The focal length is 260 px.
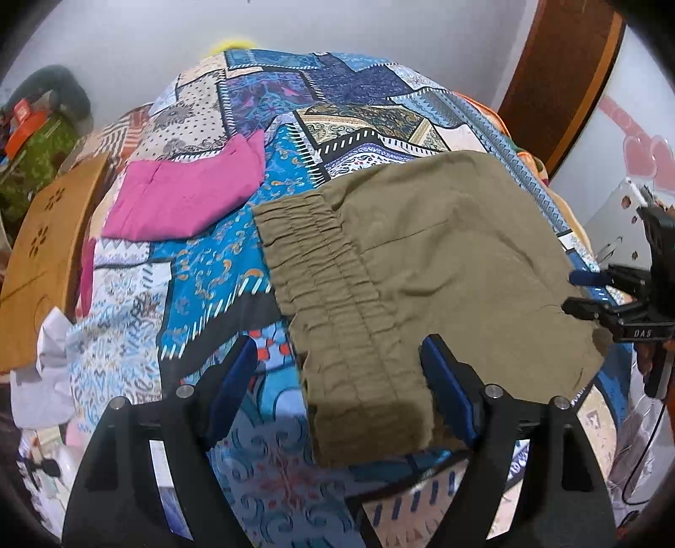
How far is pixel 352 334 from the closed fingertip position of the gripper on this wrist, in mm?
9

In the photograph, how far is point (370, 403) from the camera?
4.10 inches

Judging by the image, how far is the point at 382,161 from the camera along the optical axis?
25.7 centimetres

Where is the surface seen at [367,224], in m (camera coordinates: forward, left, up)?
(0.174, -0.019, 0.033)

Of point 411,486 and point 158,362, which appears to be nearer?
point 411,486

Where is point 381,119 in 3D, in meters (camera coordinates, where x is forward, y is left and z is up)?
(0.331, -0.061, 0.224)

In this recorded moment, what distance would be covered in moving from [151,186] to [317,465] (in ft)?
1.329

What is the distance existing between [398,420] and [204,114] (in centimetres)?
58.7

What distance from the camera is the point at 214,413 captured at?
64 mm

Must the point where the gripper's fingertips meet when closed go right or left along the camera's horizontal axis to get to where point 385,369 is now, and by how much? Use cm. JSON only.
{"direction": "right", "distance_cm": 2.2}

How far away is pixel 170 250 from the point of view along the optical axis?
0.278 meters

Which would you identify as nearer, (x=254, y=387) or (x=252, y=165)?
(x=254, y=387)

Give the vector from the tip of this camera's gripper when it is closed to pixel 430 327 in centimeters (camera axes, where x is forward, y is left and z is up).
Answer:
(0.3, -5.0, 0.5)

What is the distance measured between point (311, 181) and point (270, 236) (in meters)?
0.116

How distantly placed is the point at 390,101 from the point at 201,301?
506 mm

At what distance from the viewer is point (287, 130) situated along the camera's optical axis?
0.316 m

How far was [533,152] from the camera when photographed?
5.022ft

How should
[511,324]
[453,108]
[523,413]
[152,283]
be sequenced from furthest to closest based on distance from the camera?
[453,108]
[152,283]
[511,324]
[523,413]

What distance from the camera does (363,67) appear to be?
0.506 m

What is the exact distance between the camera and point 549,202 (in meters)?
0.346

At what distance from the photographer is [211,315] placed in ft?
0.599

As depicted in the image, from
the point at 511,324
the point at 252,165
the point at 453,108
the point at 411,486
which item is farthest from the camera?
the point at 453,108

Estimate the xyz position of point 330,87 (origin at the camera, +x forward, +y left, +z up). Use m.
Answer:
(0.477, 0.020, 0.419)

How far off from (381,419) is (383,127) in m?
0.346

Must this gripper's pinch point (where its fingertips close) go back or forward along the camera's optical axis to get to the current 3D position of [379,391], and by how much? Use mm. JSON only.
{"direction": "back", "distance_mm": 24}

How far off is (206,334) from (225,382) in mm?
123
